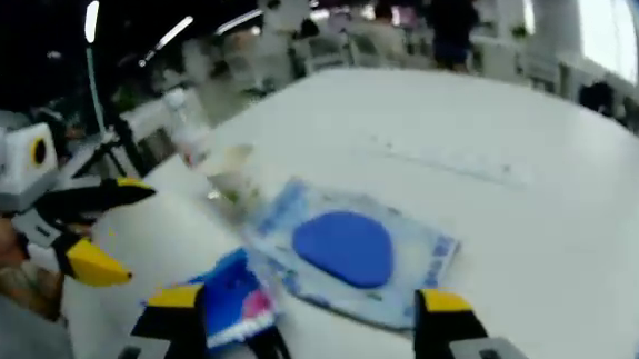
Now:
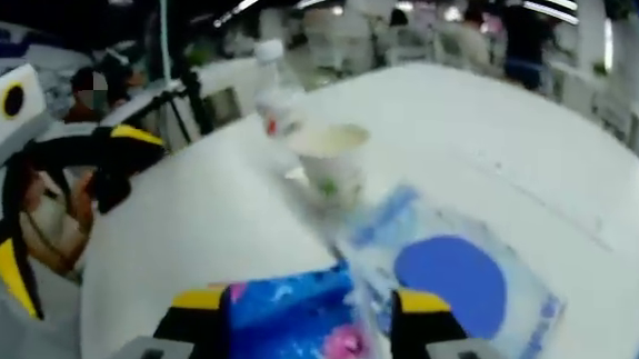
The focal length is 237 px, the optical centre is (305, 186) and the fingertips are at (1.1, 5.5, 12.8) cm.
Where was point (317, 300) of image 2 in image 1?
[227, 275]
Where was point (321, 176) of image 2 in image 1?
[225, 189]
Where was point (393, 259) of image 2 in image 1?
[291, 238]
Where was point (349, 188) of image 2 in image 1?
[248, 194]
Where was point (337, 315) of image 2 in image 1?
[249, 284]
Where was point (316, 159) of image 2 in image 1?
[216, 177]
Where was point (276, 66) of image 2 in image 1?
[182, 110]
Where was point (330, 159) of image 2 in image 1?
[226, 174]
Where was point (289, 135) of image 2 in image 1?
[201, 163]
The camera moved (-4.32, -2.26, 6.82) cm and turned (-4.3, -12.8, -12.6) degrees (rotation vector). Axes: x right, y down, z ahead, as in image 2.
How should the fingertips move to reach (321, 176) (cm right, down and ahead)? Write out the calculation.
In image 1: (225, 189)
Lens distortion: too large to triangulate
Depth by eye ≈ 21.0 cm
Right of the camera = (x − centre x) × depth / focal length = (321 − 305) × 21.0 / 237 = 1.4 cm
Down from the camera = (y − centre y) × depth / focal length = (176 − 186) × 21.0 / 237 = -0.9 cm
Offset = (right, down, depth) − fingertips = (1.4, -0.9, 21.0) − (1.1, 5.5, 12.8) = (0.3, -6.4, 8.2) cm
If I closed now, would that point be between the fingertips? no
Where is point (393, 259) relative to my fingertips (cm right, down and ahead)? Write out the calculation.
In image 1: (291, 238)
Lens distortion: too large to triangulate
Depth by eye ≈ 18.3 cm
Right of the camera ≈ 7.5 cm
Down from the camera ≈ 6.1 cm
Offset = (right, down, depth) − fingertips = (7.5, 6.1, 18.3) − (1.1, 5.5, 12.8) = (6.4, 0.6, 5.5) cm
If I closed now, would that point be between the fingertips? no
